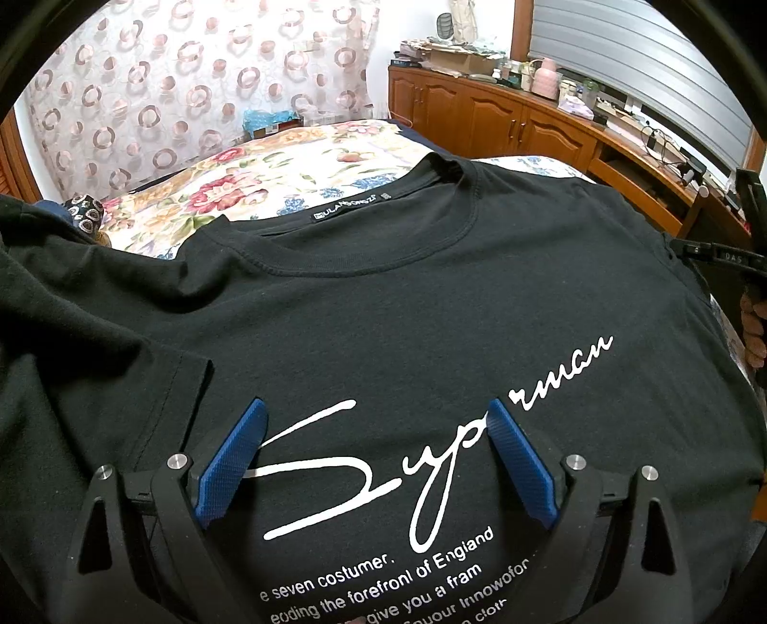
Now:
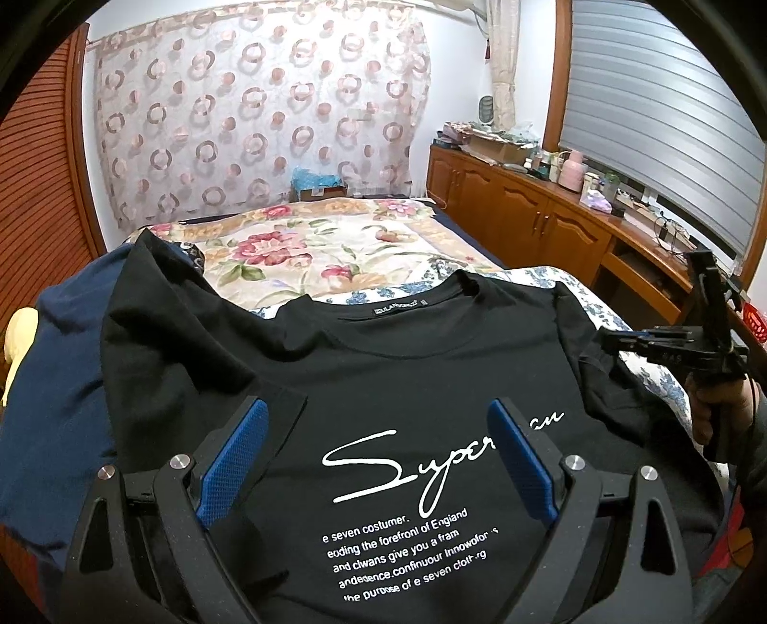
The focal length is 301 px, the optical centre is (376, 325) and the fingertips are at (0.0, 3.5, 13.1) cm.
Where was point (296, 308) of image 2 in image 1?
[205, 235]
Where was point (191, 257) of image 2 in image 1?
[76, 210]
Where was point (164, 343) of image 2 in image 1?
[7, 330]
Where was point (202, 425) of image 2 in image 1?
[59, 438]
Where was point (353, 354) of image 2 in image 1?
[280, 282]
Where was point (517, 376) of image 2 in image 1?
[538, 285]
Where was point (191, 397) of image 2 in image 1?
[36, 403]
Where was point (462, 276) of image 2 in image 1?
[437, 160]
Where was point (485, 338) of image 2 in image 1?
[483, 232]
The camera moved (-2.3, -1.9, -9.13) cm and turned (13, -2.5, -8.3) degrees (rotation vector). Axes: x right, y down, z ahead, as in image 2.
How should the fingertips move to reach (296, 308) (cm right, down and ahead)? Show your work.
In image 1: (205, 235)
Lens distortion: too large to triangulate
Depth ~ 27.4 cm
Right of the camera ~ -7.5 cm
Down from the camera ~ -1.5 cm
Offset = (right, down, depth) - fingertips = (-7.5, -1.5, 27.4) - (0.0, 3.5, 13.1) = (-7.5, -5.0, 14.3) cm
If I closed now, would that point be between the fingertips? no
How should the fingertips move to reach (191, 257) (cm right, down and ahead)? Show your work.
In image 1: (76, 210)
Lens distortion: too large to triangulate
Depth ~ 24.5 cm
Right of the camera ~ -18.0 cm
Down from the camera ~ -6.6 cm
Offset = (right, down, depth) - fingertips = (-18.0, -6.6, 24.5) - (0.0, 3.5, 13.1) = (-18.0, -10.1, 11.4) cm
If I closed now, would that point be between the fingertips? no
